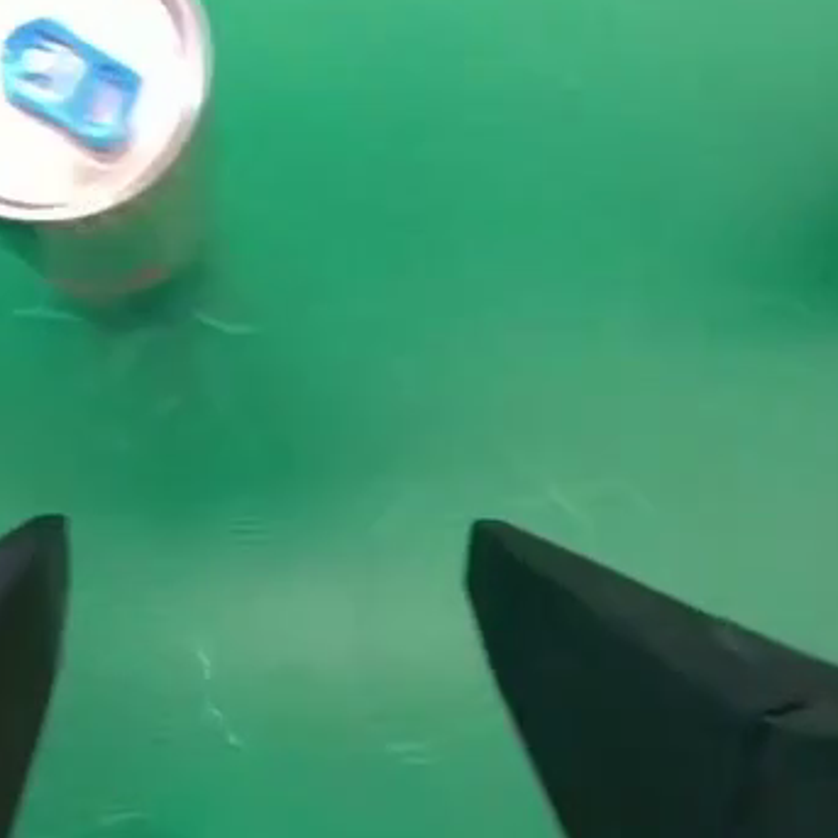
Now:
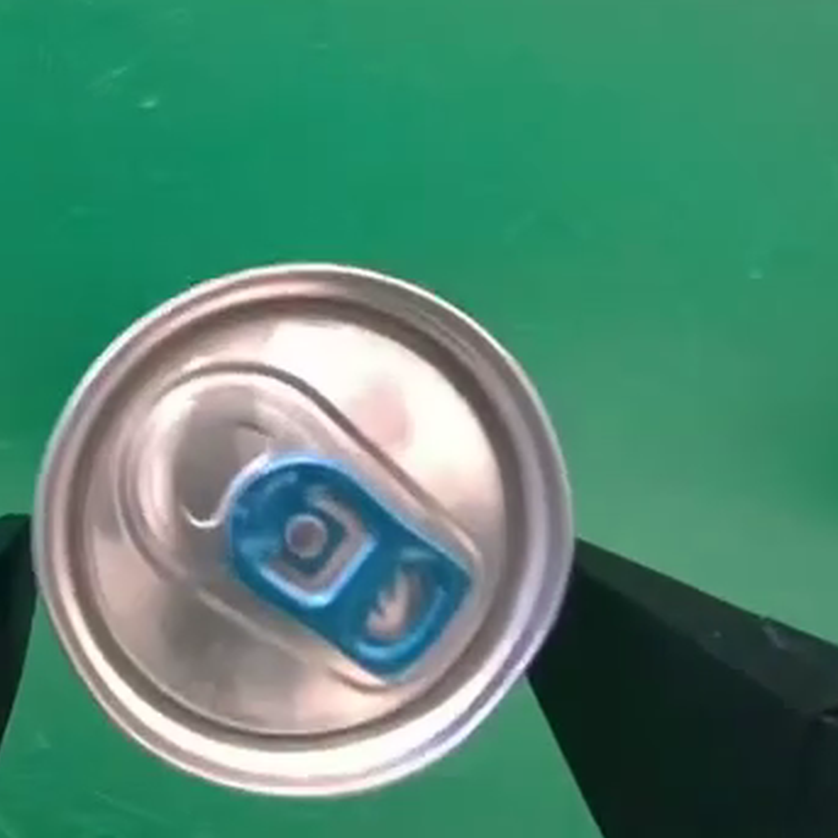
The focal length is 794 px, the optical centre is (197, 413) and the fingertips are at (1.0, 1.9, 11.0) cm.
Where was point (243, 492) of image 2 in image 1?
[6, 42]
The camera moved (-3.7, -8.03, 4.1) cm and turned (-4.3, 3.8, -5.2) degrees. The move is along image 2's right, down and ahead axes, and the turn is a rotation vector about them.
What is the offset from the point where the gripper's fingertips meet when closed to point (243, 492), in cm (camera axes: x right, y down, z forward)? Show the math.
Same point in image 1: (6, 42)
Lens distortion: small
Corrected for the turn = (6, 42) rotated by (4.3, -3.8, 5.2) degrees = (-20, -60)
Shift in y = -60 - 492 = -552 px
Pixels from centre = -60 - 413 = -473 px
Depth = (focal length * move down - pixels from centre * move ahead) / shift = (794 * (-8.03) - (-473) * 4.1) / (-552) = (-6375.82 - (-1939.3)) / (-552) = -4436.52 / (-552) = 8.0 cm
Right of the camera = (x - centre x) * depth / focal length = (243 - 197) * 8.0 / 794 = 0.5 cm
Down from the camera = (y - centre y) * depth / focal length = (492 - 413) * 8.0 / 794 = 0.8 cm
Offset = (right, down, depth) - fingertips = (0.5, 0.8, 8.0) - (1.0, 1.9, 11.0) = (-0.5, -1.1, -3.0) cm
Between the fingers? no
